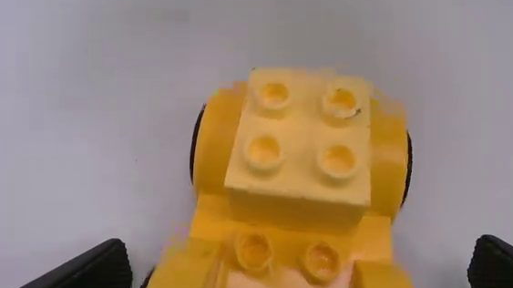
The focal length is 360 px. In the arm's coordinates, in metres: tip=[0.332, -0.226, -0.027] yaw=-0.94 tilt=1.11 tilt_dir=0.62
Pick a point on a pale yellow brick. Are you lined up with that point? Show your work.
Pale yellow brick: pixel (299, 138)
Spot straight below the gripper: (301, 257)
Error right in the image ≈ 0.000 m
Error up in the image ≈ 0.017 m
Image right, in the arm's axes = (cos(yaw), sin(yaw)) = (cos(-0.94), sin(-0.94)) = (0.590, -0.808)
Image up, in the arm's axes = (-sin(yaw), cos(yaw)) = (0.808, 0.590)
Move = error right × image right + error up × image up = 0.000 × (0.590, -0.808) + 0.017 × (0.808, 0.590) = (0.014, 0.010) m
Target = tip + move = (0.332, -0.226) + (0.014, 0.010) = (0.346, -0.216) m
Distance to move = √(0.014² + 0.010²) = 0.017 m
Lined up (within 0.02 m)? 0.017 < 0.02, so yes
